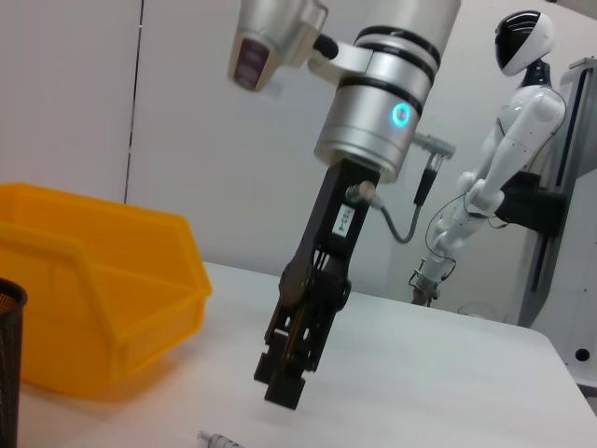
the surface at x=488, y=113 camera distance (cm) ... 216.6
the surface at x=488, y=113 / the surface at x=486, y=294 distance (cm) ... 70.2
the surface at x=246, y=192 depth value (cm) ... 79.8
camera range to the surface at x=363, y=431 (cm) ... 42.5
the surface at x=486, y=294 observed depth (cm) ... 225.3
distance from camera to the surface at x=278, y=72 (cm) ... 75.9
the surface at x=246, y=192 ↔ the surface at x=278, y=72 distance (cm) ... 16.9
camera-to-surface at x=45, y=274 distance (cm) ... 38.8
